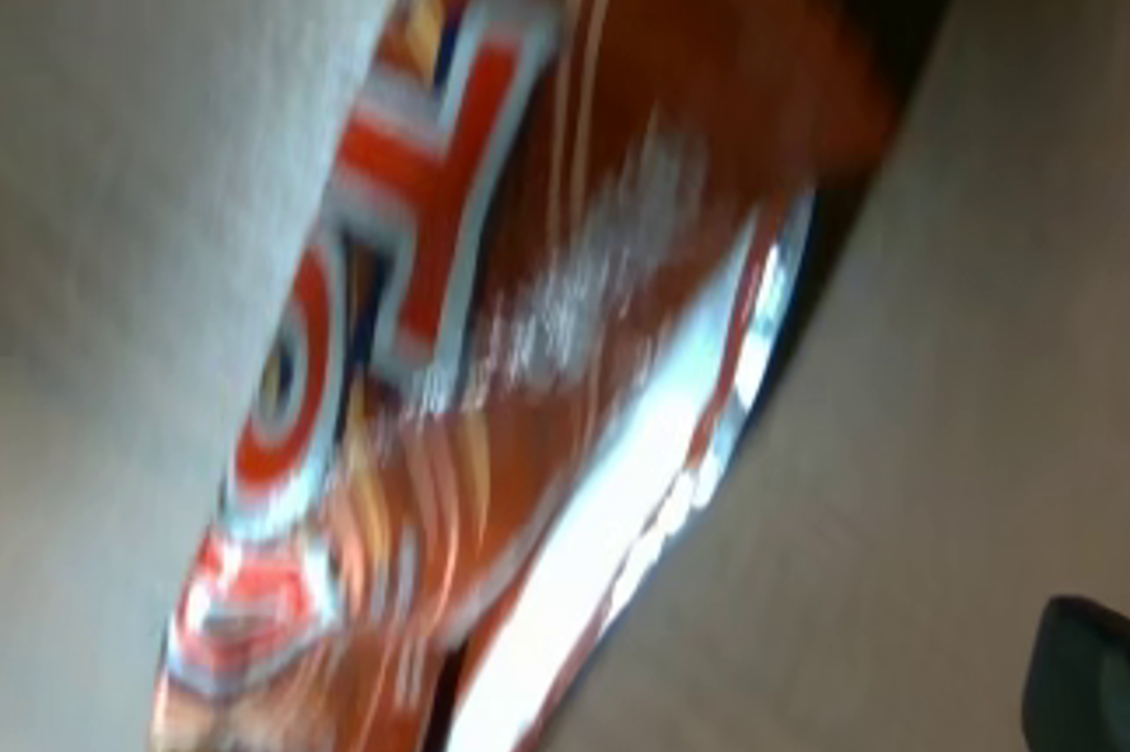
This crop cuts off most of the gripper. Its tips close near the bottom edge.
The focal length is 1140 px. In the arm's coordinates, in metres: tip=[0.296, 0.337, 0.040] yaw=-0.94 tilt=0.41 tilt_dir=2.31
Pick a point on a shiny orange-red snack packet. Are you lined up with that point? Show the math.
Shiny orange-red snack packet: pixel (617, 103)
Where the gripper would land: (522, 547)
Offset right in the picture ≈ 0.007 m
Offset up in the picture ≈ 0.048 m
Picture right, in the arm's axes = (cos(yaw), sin(yaw)) = (cos(-0.94), sin(-0.94)) = (0.590, -0.808)
Picture up, in the arm's axes = (-sin(yaw), cos(yaw)) = (0.808, 0.590)
Move = offset right × picture right + offset up × picture up = 0.007 × (0.590, -0.808) + 0.048 × (0.808, 0.590) = (0.043, 0.023) m
New position = tip + move = (0.296, 0.337) + (0.043, 0.023) = (0.339, 0.360) m
Length of the move = √(0.043² + 0.023²) = 0.049 m
Lined up (within 0.02 m)? 0.049 ≥ 0.02, so no
